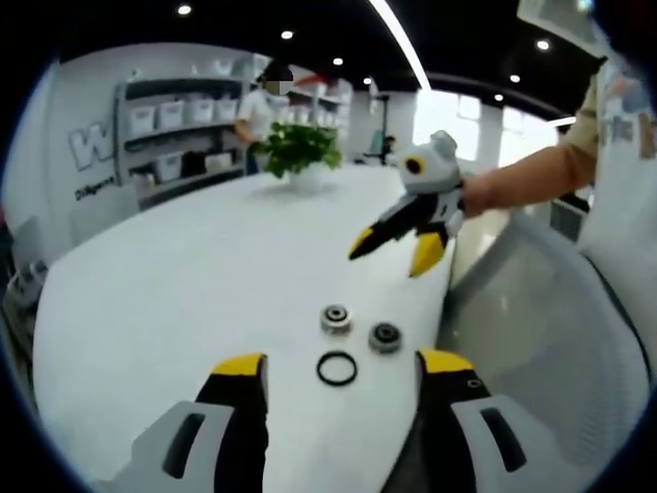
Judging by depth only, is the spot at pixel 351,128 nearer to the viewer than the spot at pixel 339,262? no
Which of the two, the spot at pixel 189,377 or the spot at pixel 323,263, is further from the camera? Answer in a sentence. Seen from the camera, of the spot at pixel 189,377 and the spot at pixel 323,263 the further one is the spot at pixel 323,263.
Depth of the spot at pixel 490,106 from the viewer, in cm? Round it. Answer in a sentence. The spot at pixel 490,106 lies at roughly 307 centimetres from the camera.
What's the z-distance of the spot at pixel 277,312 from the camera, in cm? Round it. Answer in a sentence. Looking through the camera, the spot at pixel 277,312 is about 31 centimetres away.
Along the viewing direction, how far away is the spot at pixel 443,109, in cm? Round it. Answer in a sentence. The spot at pixel 443,109 lies at roughly 363 centimetres from the camera.
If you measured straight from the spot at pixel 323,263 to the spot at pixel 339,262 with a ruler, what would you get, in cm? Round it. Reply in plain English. Straight-line distance, the spot at pixel 323,263 to the spot at pixel 339,262: 3 centimetres.
